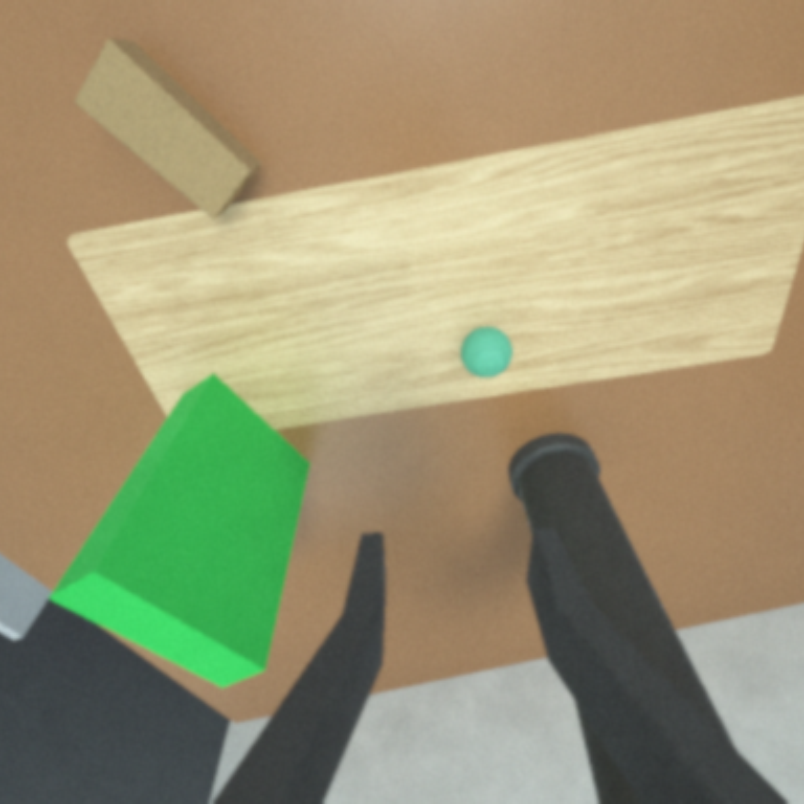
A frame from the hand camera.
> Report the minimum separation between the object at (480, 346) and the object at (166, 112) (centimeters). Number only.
19
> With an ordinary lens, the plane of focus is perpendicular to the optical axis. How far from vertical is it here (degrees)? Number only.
55
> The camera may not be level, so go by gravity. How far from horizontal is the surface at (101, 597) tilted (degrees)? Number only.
0
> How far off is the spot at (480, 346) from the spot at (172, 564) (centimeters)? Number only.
26
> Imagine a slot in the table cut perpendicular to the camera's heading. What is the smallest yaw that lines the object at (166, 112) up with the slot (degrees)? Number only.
45
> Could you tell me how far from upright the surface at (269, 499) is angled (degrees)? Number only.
0
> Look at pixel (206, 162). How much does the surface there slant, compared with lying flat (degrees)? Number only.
0
